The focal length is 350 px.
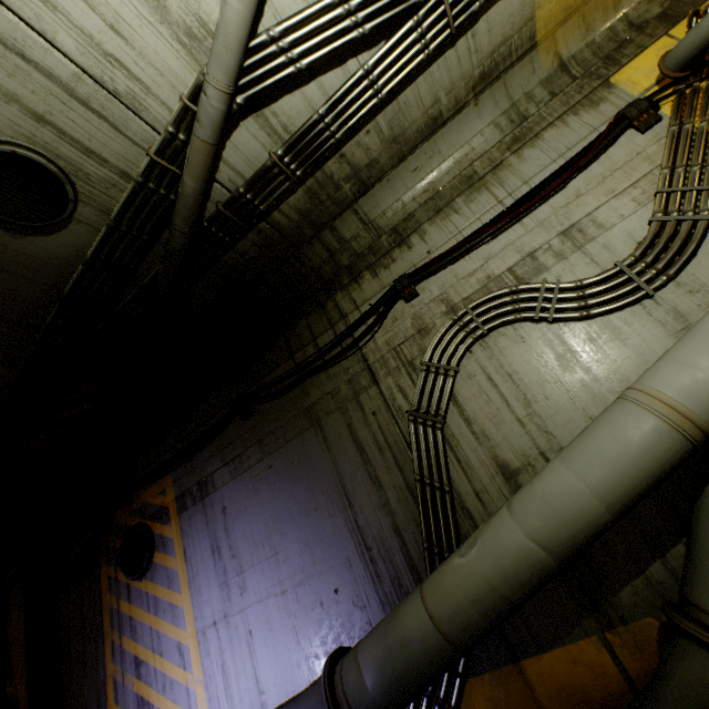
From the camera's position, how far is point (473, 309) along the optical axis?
409 cm

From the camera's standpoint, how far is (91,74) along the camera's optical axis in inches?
113

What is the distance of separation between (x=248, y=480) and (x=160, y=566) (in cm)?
214

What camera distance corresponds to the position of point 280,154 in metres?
3.87

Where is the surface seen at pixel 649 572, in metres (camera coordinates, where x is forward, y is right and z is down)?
(2.86, 2.38, 1.75)

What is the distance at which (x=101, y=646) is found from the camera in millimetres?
5652

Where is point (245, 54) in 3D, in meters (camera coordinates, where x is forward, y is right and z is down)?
(3.04, -0.94, -2.57)

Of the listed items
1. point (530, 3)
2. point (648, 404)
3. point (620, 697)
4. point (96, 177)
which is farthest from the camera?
point (530, 3)

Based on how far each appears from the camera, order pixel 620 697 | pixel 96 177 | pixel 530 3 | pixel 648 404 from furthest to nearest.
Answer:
pixel 530 3, pixel 96 177, pixel 620 697, pixel 648 404

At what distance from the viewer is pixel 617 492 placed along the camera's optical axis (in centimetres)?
216

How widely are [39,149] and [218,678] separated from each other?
20.2 ft

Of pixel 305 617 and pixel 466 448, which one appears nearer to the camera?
pixel 466 448

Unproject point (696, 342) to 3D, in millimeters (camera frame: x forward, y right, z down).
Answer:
(2191, 2113, -72)

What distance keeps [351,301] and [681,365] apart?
3605 millimetres

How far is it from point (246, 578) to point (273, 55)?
230 inches

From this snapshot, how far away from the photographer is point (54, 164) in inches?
127

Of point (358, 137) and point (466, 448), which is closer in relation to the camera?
point (466, 448)

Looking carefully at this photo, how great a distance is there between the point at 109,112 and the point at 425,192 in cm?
360

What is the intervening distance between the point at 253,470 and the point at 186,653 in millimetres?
2555

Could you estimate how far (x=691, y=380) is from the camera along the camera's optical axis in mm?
2111

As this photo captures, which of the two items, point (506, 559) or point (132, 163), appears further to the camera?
point (132, 163)

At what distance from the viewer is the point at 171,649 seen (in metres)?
4.97

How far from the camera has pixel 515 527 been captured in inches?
92.9
